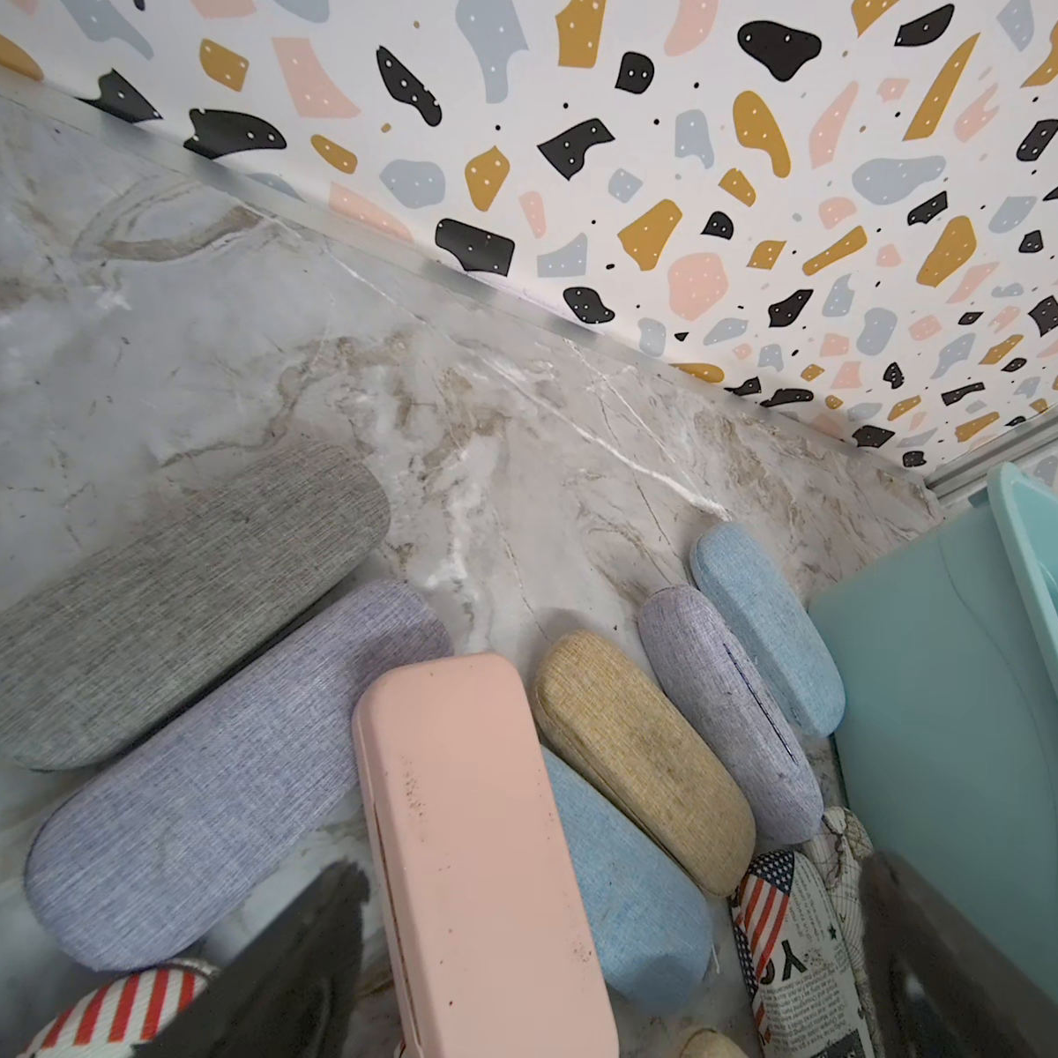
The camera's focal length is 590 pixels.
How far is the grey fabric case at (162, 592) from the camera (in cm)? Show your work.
True span ≈ 5.6 cm
Endpoints: (131, 542), (215, 679)
Apparent span = √((215 − 131)² + (679 − 542)²) = 161 px
Depth = focal length × true span ÷ apparent span = 590 × 5.6 ÷ 161 = 20.5 cm
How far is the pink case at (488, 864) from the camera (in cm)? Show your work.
True span ≈ 7.1 cm
Endpoints: (383, 883), (568, 851)
Apparent span = √((568 − 383)² + (883 − 851)²) = 188 px
Depth = focal length × true span ÷ apparent span = 590 × 7.1 ÷ 188 = 22.3 cm
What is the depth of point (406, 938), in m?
0.20
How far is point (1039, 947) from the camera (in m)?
0.32
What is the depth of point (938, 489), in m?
0.78
